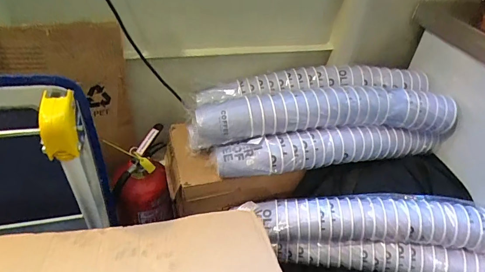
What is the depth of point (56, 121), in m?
0.48
